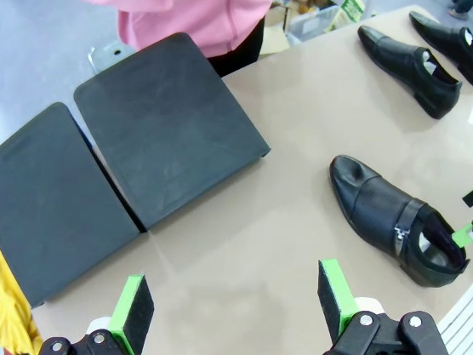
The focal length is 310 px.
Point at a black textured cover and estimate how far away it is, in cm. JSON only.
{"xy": [172, 132], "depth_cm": 44.2}
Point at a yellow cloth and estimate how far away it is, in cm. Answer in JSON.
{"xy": [13, 328], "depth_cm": 72.7}
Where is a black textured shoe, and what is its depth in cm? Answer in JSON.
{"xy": [410, 63], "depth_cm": 50.3}
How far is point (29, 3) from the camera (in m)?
2.284
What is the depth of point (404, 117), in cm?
53.8
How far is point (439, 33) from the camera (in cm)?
57.6
